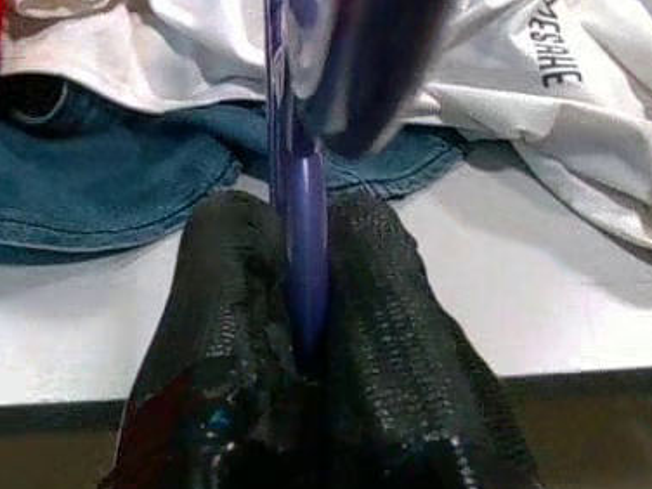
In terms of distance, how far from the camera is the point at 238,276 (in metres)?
0.070

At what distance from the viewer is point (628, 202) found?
0.324 m

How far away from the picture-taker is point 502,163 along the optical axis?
0.355 m

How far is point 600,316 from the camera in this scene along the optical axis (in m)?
0.284

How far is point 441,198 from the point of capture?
32.9 centimetres

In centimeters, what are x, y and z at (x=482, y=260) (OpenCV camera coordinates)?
(6.4, 0.6, 30.0)

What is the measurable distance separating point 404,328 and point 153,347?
0.078 feet

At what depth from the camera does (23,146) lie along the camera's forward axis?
0.286 metres

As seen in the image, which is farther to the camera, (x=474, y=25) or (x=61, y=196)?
(x=474, y=25)

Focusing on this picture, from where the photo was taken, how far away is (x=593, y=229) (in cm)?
32.4

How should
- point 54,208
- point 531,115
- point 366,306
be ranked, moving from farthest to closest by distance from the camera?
point 531,115 → point 54,208 → point 366,306

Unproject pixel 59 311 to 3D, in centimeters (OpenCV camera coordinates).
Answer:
(-9.8, 2.5, 25.2)

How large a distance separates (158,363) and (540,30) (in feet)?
1.053

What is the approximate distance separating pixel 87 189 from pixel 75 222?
2.9 centimetres

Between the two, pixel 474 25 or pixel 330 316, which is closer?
pixel 330 316

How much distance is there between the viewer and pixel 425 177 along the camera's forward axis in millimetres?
334

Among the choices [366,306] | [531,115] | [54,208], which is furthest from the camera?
[531,115]

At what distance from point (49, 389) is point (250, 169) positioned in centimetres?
13.7

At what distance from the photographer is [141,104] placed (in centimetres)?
30.8

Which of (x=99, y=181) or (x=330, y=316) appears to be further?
(x=99, y=181)

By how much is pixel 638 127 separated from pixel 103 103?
0.233 m

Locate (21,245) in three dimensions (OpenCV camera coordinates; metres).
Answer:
(-0.112, 0.001, 0.249)

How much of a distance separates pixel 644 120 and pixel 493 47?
0.244 ft
